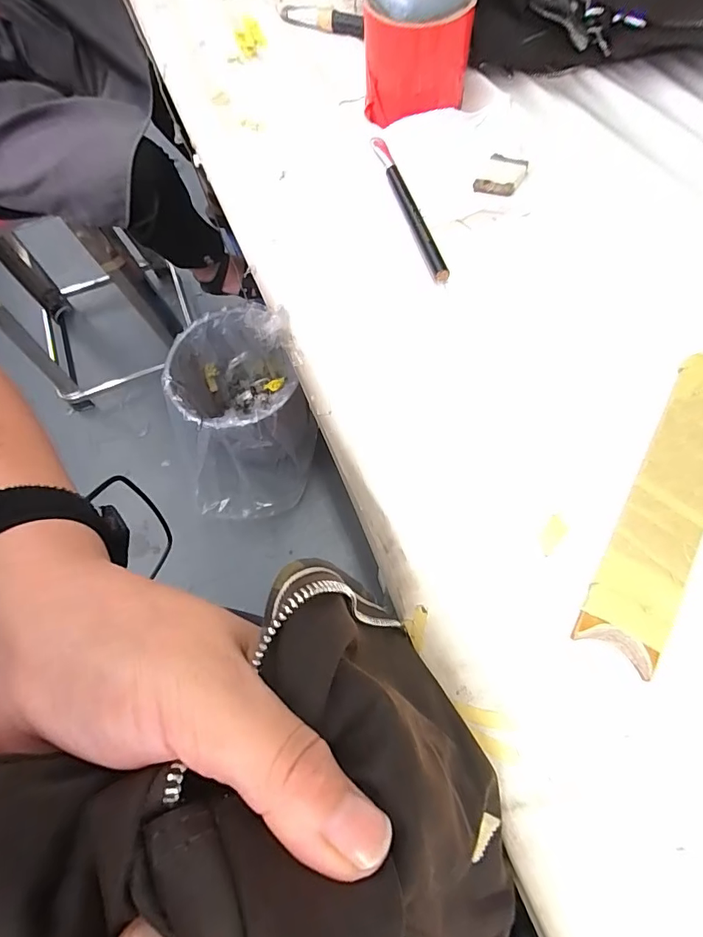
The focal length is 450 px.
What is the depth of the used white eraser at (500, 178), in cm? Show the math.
Edge pixels: (475, 178), (525, 178)
Physical span ≈ 3.5 cm
Apparent span = 525 − 475 = 50 px
Depth = focal length × physical span / apparent span = 450 × 3.5 / 50 = 31.5 cm
